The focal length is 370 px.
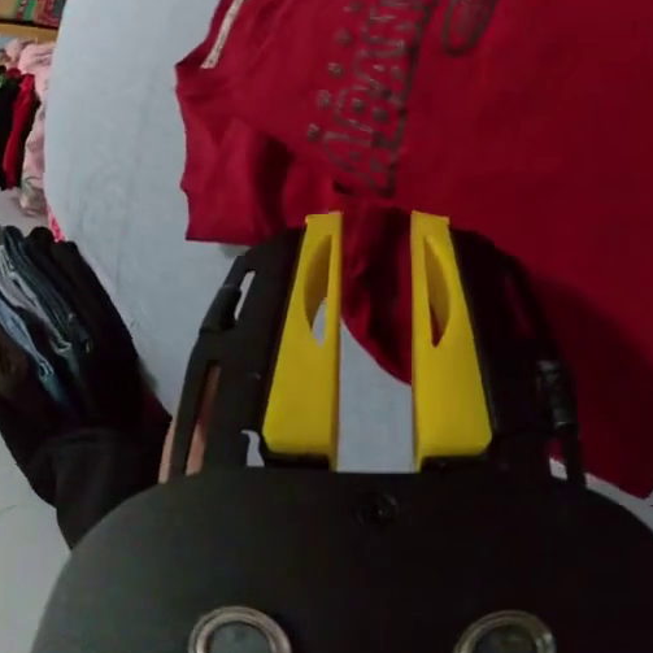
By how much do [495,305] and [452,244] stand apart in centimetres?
2.5

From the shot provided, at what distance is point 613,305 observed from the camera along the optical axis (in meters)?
0.143

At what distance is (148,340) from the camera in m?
0.442

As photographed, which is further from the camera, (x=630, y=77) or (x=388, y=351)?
(x=388, y=351)

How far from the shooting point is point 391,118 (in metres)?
0.173

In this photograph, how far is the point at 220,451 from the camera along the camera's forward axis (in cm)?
7.1

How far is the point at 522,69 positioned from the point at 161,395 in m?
0.506

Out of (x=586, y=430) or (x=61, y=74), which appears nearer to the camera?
(x=586, y=430)

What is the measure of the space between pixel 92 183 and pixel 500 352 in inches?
22.43

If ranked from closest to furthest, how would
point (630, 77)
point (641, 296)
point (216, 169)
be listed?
point (630, 77)
point (641, 296)
point (216, 169)

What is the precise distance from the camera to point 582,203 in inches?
5.30

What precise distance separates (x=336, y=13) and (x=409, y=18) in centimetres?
5.1

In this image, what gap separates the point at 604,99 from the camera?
11.0cm

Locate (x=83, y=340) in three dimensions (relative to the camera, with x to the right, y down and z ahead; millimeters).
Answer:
(-310, 35, 428)

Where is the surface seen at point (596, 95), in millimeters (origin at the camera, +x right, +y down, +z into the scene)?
(120, -96, 111)

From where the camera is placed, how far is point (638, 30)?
86 mm

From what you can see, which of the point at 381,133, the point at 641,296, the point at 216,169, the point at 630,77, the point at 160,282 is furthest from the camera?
the point at 160,282

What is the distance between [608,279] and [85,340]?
0.528m

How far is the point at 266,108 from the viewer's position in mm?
219

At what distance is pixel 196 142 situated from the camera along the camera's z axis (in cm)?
25.8

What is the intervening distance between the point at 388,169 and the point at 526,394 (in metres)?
0.152

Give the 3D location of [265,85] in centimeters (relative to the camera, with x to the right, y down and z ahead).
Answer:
(-4.7, -16.0, 21.4)

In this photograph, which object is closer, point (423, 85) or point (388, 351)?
point (423, 85)
